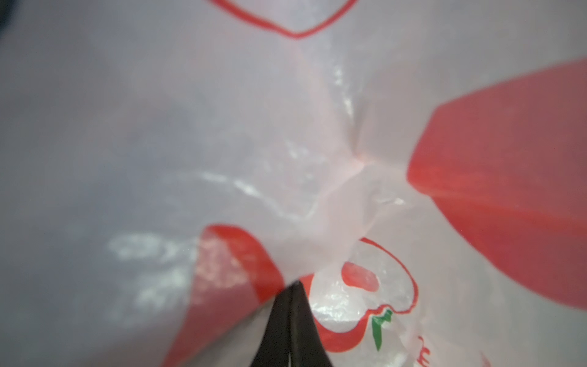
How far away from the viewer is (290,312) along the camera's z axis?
7.5 cm
